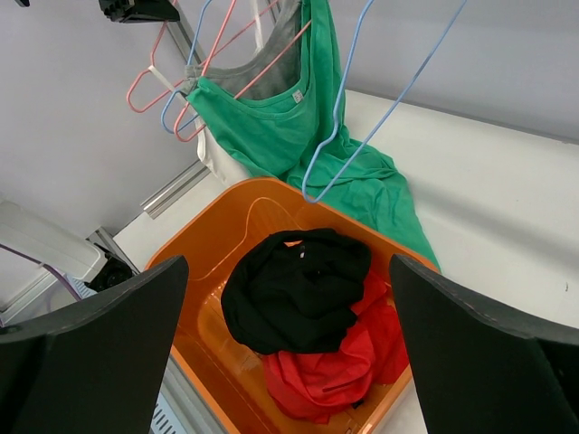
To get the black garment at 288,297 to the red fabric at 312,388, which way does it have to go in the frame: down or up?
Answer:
down
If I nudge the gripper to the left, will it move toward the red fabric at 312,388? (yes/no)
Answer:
no
